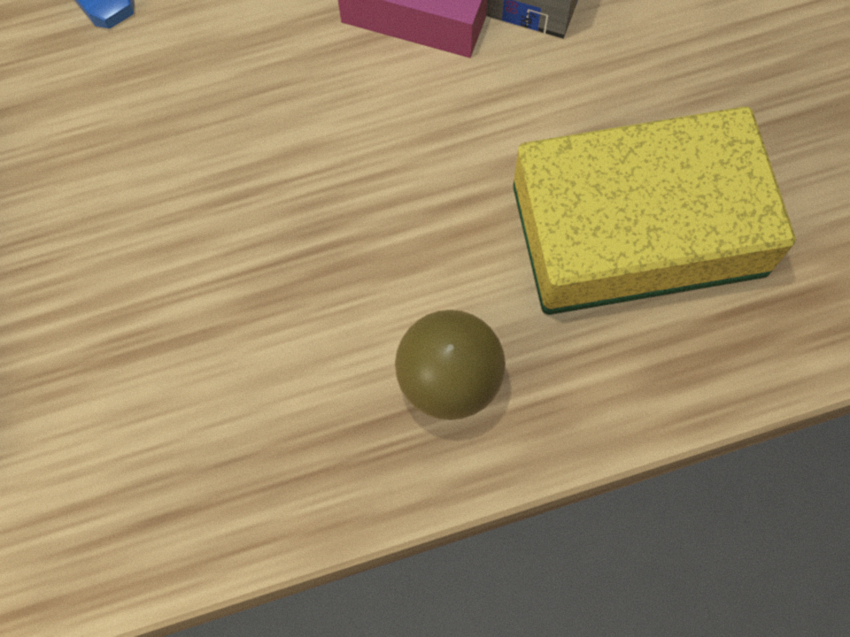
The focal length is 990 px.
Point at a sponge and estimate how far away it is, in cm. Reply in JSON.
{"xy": [650, 210], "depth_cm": 36.2}
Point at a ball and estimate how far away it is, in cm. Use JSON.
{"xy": [450, 364], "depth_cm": 33.7}
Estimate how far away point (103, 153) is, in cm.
41.2
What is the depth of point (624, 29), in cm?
42.9
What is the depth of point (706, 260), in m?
0.357
